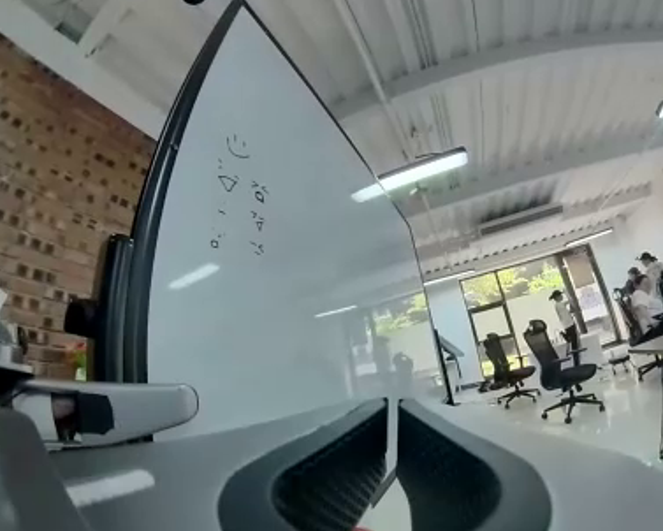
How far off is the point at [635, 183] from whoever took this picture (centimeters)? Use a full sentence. The estimated depth of the point at [635, 183] from the camera is 224.9 cm.
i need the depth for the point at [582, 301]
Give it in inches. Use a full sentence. The point at [582, 301] has a depth from the camera of 115.7 in.
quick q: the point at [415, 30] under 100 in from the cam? yes
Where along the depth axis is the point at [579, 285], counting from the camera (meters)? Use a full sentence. The point at [579, 285] is at a depth of 3.008 m.
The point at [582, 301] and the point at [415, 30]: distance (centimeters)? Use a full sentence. The estimated distance from the point at [415, 30] to the point at [582, 301] is 431.5 cm.
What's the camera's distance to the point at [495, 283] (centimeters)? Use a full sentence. Relative to the camera, the point at [495, 283] sits at a depth of 353.7 cm.
